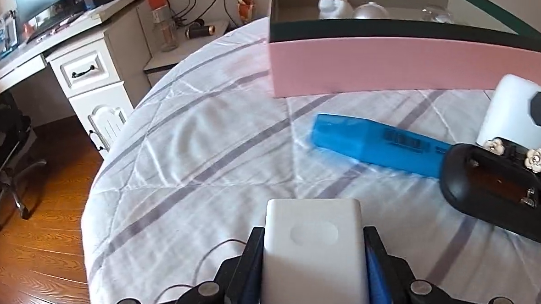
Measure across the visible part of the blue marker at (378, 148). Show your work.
Actual size: about 2.4 cm
Endpoints: (374, 164), (385, 124)
Size in pixels = sqrt((385 - 374)^2 + (164 - 124)^2) = 41 px
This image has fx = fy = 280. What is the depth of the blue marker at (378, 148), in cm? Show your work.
Depth = focal length * actual size / size in pixels = 280 * 2.4 / 41 = 16.4 cm
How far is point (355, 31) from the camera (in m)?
0.185
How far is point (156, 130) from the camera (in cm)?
18.6
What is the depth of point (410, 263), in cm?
11.7
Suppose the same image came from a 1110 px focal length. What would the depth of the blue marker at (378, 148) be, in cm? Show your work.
Depth = focal length * actual size / size in pixels = 1110 * 2.4 / 41 = 65.0 cm
